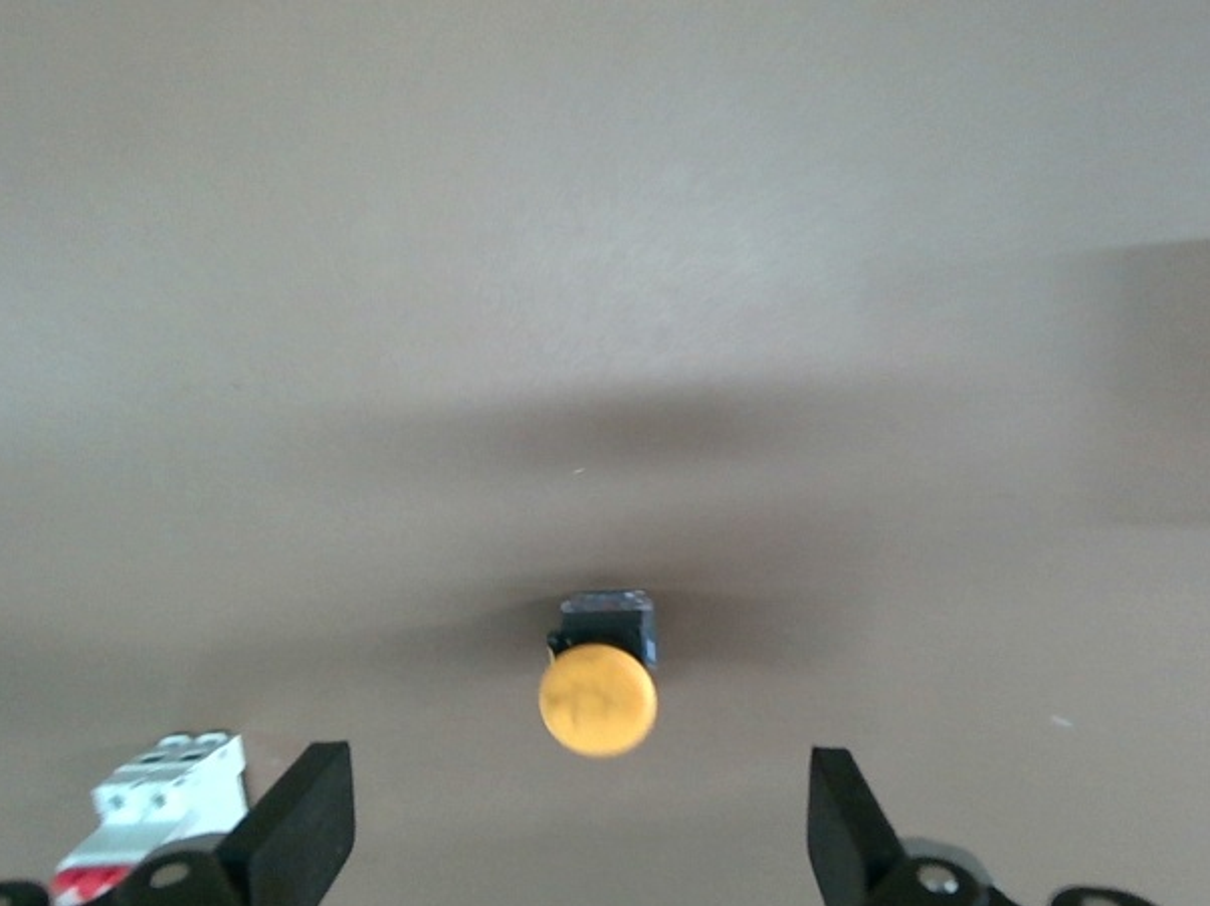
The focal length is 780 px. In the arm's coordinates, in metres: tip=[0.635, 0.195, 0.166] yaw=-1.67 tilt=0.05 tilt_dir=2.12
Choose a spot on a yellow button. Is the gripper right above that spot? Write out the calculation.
Yellow button: at (597, 698)
Going straight down, the gripper lands at: (627, 568)
Offset right in the image ≈ -0.007 m
Offset up in the image ≈ -0.025 m
Image right, in the arm's axes = (cos(yaw), sin(yaw)) = (cos(-1.67), sin(-1.67)) = (-0.099, -0.995)
Image up, in the arm's axes = (-sin(yaw), cos(yaw)) = (0.995, -0.099)
Move = offset right * image right + offset up * image up = -0.007 * (-0.099, -0.995) + (-0.025) * (0.995, -0.099) = (-0.024, 0.009) m
Target = tip + move = (0.635, 0.195) + (-0.024, 0.009) = (0.611, 0.204) m
Length of the move = sqrt((-0.024)^2 + 0.009^2) = 0.026 m
Lined up (within 0.02 m)? 0.026 >= 0.02, so no
